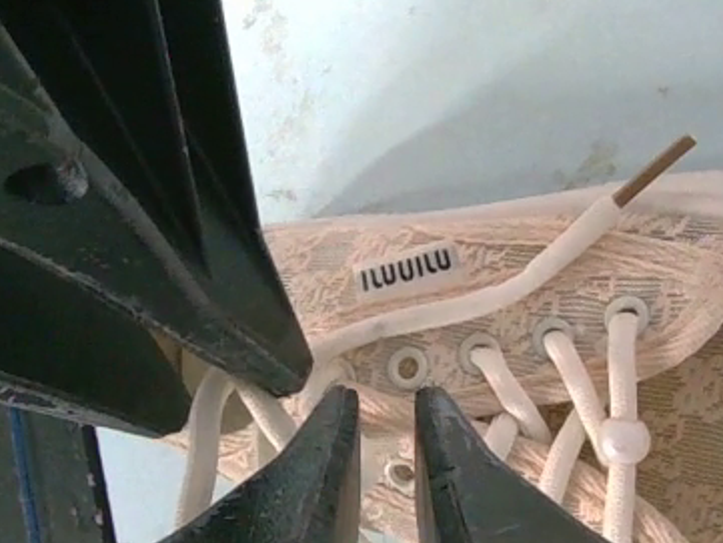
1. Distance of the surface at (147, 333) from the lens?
17.0 cm
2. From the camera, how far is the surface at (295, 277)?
20.7 cm
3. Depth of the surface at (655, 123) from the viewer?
21.6 cm
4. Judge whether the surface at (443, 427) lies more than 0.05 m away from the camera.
Yes
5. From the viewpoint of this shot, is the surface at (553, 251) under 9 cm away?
No
